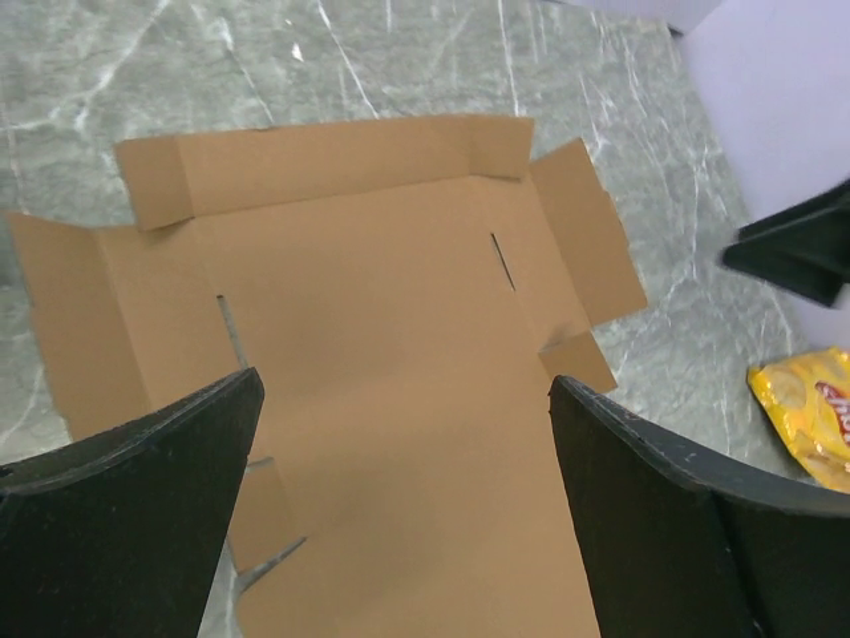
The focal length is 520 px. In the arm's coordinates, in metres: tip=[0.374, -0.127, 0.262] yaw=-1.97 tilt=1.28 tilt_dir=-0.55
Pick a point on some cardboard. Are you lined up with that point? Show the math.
Cardboard: at (405, 278)
Where the gripper would land if lowered vertically: (258, 459)
Error right in the picture ≈ 0.104 m
Error up in the picture ≈ 0.157 m
Picture right, in the arm's axes = (cos(yaw), sin(yaw)) = (cos(-1.97), sin(-1.97)) = (-0.389, -0.921)
Picture up, in the arm's axes = (-sin(yaw), cos(yaw)) = (0.921, -0.389)
Move = error right × picture right + error up × picture up = 0.104 × (-0.389, -0.921) + 0.157 × (0.921, -0.389) = (0.104, -0.157) m
New position = tip + move = (0.374, -0.127) + (0.104, -0.157) = (0.478, -0.284) m
Length of the move = √(0.104² + (-0.157)²) = 0.188 m
Lined up (within 0.02 m)? 0.188 ≥ 0.02, so no
